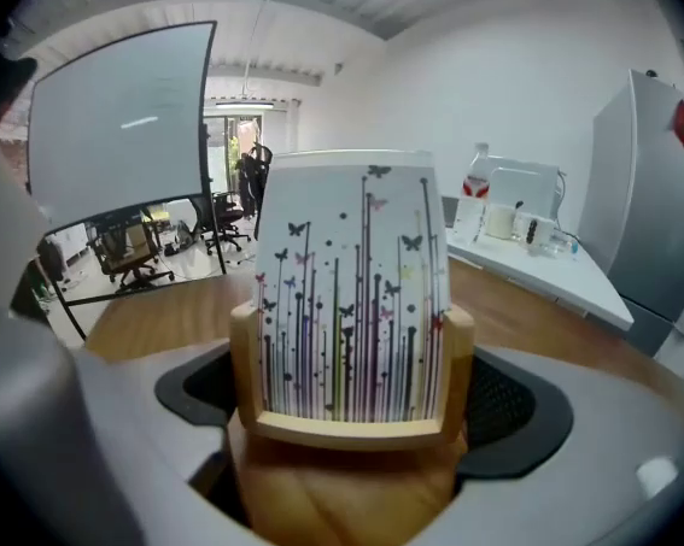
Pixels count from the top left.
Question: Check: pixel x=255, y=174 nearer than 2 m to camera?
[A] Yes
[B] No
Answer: [A]

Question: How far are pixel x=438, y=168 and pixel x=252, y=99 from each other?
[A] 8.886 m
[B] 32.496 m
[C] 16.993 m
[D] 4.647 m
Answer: [D]

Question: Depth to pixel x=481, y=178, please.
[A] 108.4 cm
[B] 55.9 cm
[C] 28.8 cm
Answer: [C]

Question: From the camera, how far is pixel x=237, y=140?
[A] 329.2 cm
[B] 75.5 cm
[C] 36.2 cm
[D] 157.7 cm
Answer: [A]

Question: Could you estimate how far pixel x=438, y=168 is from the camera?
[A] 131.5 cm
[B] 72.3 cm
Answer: [A]

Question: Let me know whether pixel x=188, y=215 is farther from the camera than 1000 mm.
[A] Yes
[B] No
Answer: [A]

